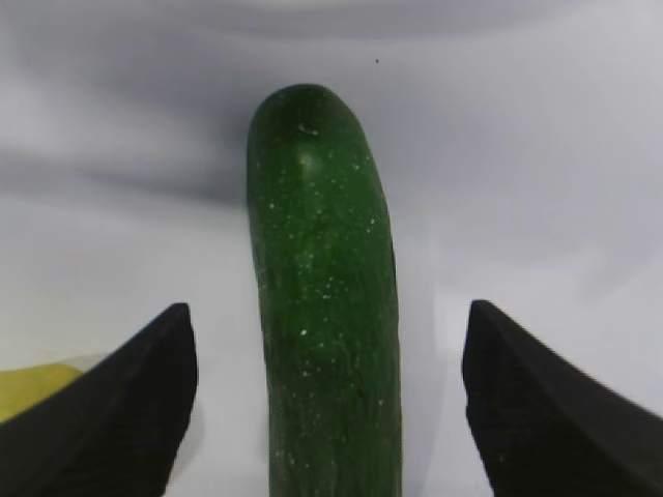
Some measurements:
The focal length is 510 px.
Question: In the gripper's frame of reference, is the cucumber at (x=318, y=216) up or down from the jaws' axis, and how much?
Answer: Up 21 millimeters.

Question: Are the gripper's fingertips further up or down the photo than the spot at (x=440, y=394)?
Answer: Up.

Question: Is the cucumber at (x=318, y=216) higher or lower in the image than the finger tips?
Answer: Higher.

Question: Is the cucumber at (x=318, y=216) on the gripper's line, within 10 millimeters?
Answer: No.

